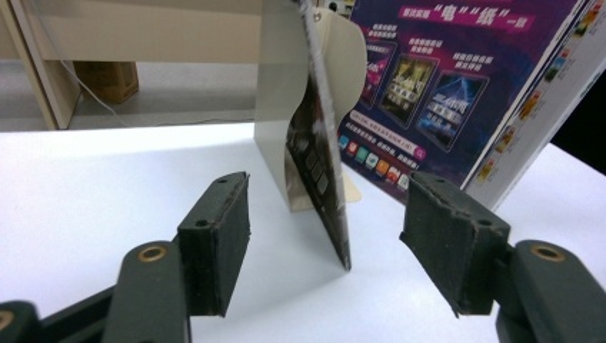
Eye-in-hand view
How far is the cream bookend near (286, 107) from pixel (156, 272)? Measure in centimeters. 22.1
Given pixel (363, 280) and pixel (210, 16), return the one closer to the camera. pixel (363, 280)
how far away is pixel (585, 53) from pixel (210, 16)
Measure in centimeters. 137.4
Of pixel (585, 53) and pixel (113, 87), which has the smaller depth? pixel (585, 53)
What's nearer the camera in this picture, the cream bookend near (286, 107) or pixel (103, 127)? cream bookend near (286, 107)
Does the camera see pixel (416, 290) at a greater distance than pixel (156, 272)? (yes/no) Yes
